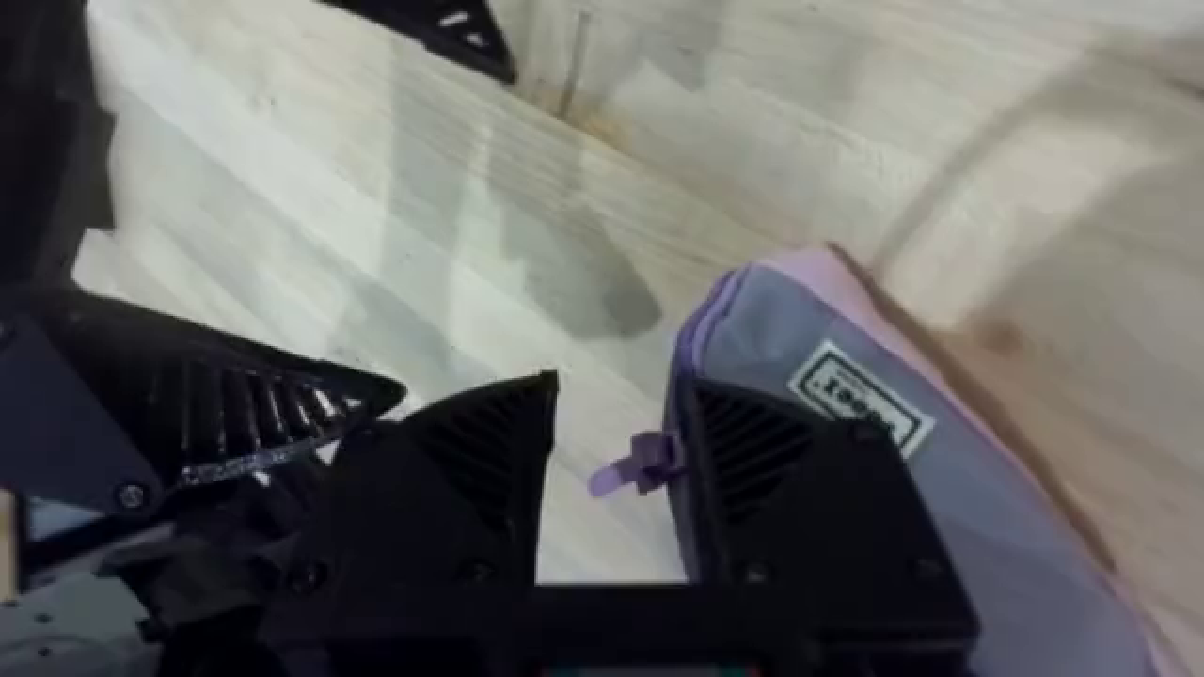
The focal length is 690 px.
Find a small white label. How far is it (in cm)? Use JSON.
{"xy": [834, 384], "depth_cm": 20.7}
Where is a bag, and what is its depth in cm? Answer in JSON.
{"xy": [787, 335], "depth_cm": 21.6}
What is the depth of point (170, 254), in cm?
54.3
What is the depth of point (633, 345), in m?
0.312
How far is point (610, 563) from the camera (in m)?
0.346
